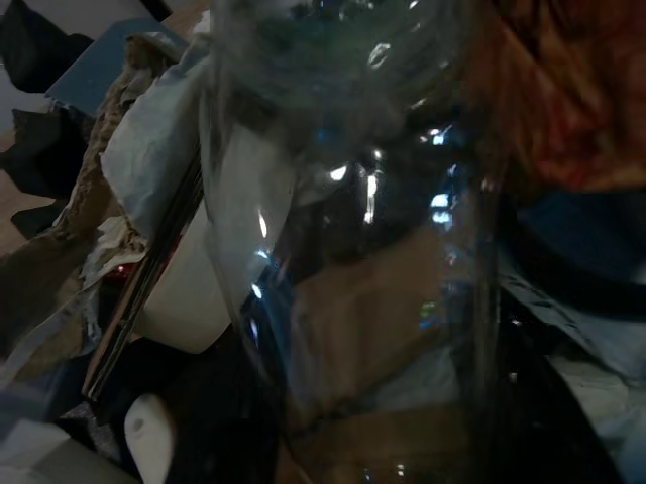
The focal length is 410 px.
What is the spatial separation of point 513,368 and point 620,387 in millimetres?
40

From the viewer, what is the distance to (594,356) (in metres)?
0.093

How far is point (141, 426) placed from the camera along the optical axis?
0.120 m

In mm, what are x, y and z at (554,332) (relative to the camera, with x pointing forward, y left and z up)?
(88, -50, -20)

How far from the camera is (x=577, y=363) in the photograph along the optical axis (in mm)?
92

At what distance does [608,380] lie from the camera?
94mm

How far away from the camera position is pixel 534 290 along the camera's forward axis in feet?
0.306

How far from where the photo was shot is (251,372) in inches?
2.88

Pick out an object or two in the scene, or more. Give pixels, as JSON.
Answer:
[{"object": "clear plastic bottle", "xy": [352, 202]}]

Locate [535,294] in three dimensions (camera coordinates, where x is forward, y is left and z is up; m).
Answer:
(0.093, -0.048, -0.012)

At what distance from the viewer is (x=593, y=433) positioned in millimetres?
62

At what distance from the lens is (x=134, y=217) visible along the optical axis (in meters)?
0.092
